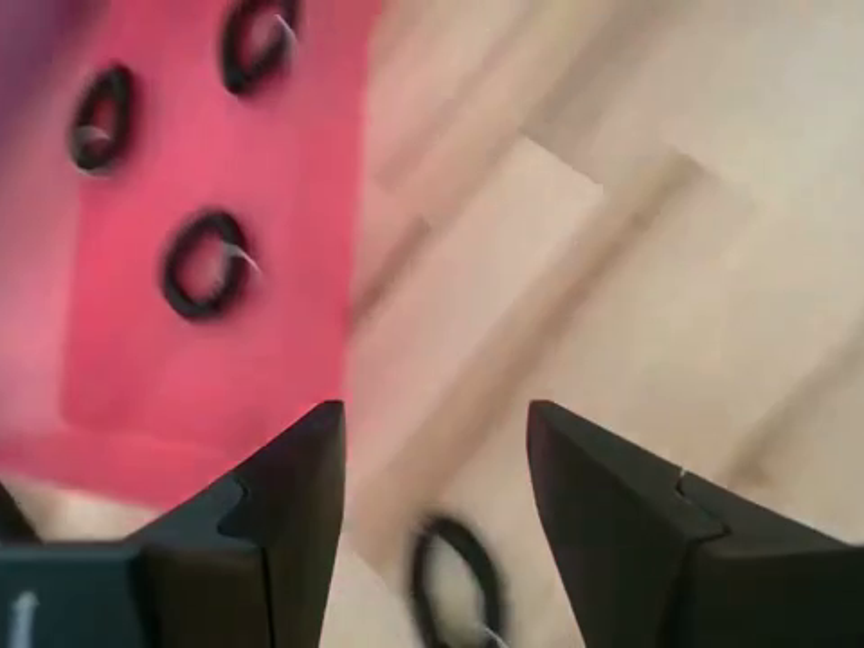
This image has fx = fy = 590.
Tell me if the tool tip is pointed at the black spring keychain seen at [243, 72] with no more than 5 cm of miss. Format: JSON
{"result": false}
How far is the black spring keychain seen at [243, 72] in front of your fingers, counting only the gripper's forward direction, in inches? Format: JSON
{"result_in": 8.1}
